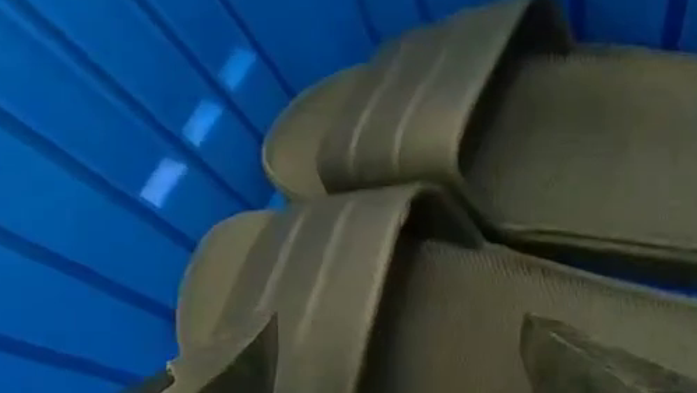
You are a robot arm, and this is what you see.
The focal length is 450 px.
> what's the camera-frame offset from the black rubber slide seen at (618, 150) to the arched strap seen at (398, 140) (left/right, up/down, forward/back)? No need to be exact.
7 cm to the left, then 0 cm up, then 0 cm back
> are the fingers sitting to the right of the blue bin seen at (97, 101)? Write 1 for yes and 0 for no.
1
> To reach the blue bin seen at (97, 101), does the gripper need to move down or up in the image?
Up
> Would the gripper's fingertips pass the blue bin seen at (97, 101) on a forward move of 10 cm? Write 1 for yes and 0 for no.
1
